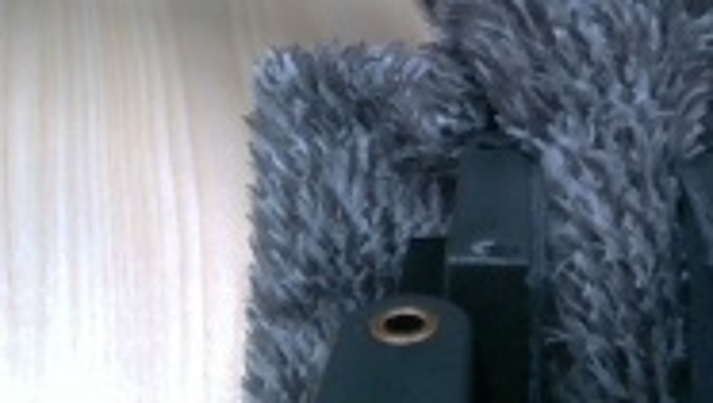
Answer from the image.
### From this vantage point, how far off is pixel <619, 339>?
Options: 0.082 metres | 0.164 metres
0.082 metres

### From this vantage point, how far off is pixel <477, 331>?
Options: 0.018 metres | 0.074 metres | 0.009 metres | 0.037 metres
0.074 metres

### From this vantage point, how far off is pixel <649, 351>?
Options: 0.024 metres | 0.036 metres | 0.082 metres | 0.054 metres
0.082 metres

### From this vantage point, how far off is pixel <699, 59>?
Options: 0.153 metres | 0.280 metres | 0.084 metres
0.084 metres

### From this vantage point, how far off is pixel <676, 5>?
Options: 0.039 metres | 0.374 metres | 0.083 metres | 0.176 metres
0.083 metres

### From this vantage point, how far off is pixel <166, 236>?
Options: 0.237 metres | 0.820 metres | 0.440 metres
0.237 metres

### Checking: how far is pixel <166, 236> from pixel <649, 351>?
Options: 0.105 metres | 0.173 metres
0.173 metres

